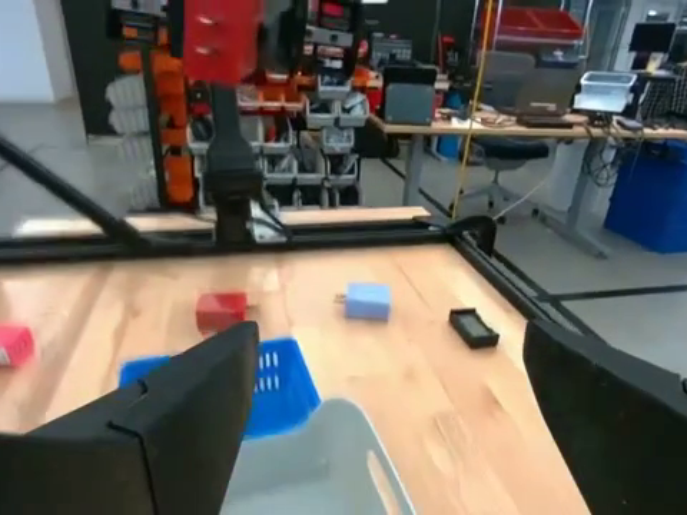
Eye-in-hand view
Q1. closer one? pixel (520,289) / pixel (269,160)
A1. pixel (520,289)

Q2. camera to pixel (126,153) distance pls
A2. 2.60 m

Q3. closest to cam between pixel (291,285) and pixel (603,448)?
A3. pixel (603,448)

Q4. Say the depth of pixel (686,283).
A4. 2.49 m

